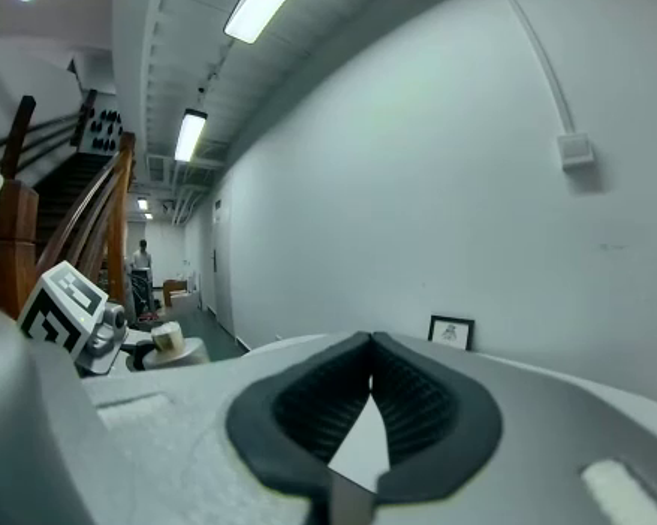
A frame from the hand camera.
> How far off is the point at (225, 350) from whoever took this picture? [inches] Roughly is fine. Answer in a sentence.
In this image, the depth of the point at (225, 350) is roughly 104 inches.
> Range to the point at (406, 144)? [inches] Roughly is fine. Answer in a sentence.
From the viewpoint of this photo, the point at (406, 144) is 30 inches away.
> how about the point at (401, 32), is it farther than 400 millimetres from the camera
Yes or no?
Yes
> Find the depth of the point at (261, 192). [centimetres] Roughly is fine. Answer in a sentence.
The point at (261, 192) has a depth from the camera of 192 centimetres.
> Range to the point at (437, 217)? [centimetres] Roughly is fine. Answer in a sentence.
In this image, the depth of the point at (437, 217) is roughly 70 centimetres.
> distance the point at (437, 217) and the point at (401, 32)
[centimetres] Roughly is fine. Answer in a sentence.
distance from the point at (437, 217) to the point at (401, 32) is roughly 95 centimetres
